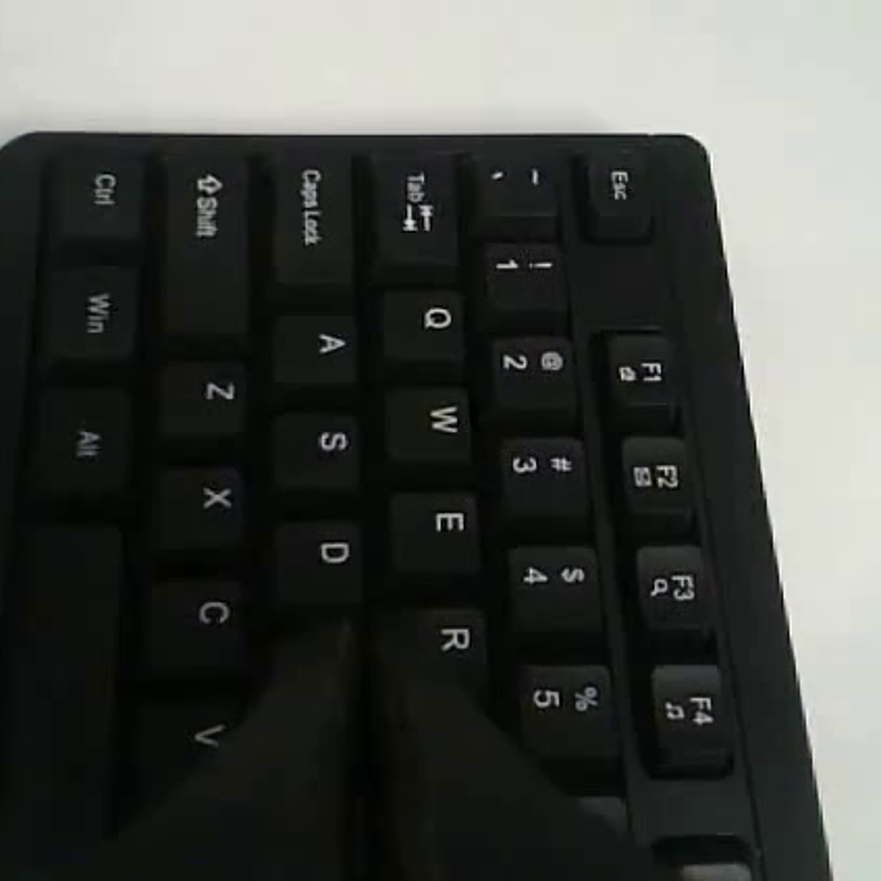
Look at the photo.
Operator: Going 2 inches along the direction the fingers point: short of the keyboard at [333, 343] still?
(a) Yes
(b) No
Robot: (a) Yes
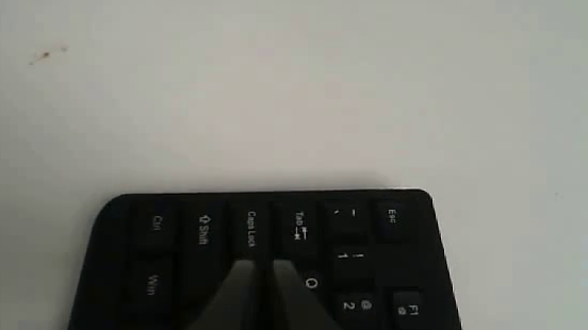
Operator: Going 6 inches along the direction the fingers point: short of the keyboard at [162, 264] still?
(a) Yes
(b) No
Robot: (b) No
